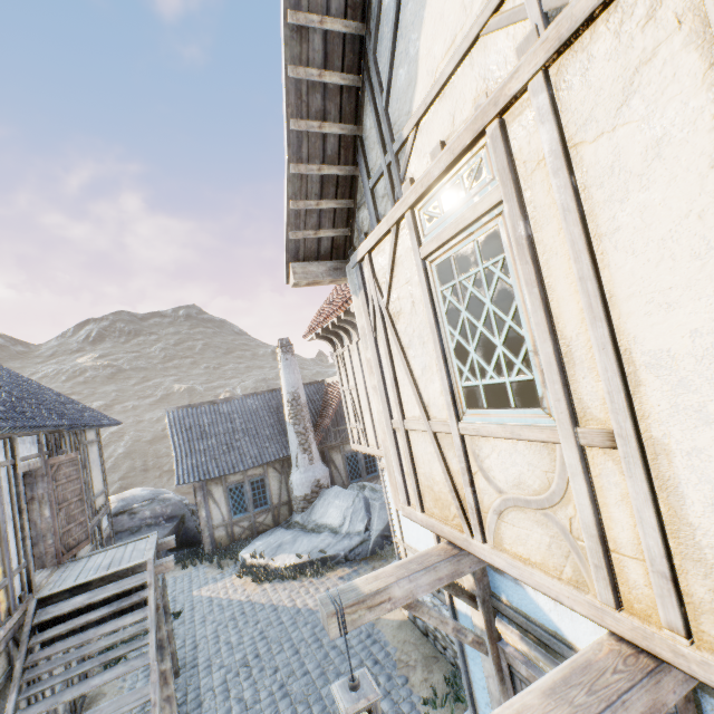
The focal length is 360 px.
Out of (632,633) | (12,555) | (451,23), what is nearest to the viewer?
(632,633)

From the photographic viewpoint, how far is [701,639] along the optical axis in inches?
60.7

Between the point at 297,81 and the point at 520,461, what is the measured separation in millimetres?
4004

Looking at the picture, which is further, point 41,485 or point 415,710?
point 41,485

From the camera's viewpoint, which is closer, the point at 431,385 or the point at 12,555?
the point at 431,385

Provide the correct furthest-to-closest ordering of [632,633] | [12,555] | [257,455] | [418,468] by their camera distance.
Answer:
1. [257,455]
2. [12,555]
3. [418,468]
4. [632,633]

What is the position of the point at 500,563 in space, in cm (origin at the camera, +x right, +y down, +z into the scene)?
(104, 150, 259)

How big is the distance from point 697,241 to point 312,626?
10.4 meters

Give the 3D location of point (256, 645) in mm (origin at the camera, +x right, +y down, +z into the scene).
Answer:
(-2371, 6772, 8383)

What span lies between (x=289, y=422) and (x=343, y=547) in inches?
218

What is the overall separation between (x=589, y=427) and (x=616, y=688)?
115 centimetres

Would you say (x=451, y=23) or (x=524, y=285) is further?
(x=451, y=23)

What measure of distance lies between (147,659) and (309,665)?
346 cm

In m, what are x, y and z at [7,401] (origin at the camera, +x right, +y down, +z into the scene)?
(-6.43, 0.81, 6.56)

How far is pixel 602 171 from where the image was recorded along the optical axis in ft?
5.29

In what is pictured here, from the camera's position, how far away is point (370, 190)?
13.0ft

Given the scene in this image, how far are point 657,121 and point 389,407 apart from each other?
9.95ft

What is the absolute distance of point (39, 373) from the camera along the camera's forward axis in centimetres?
7625

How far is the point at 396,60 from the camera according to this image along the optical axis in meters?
3.23

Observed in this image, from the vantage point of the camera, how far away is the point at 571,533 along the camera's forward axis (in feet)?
6.75

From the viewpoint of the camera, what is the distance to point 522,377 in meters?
2.21

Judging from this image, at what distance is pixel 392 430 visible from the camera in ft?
12.8

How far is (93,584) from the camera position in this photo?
6.32m
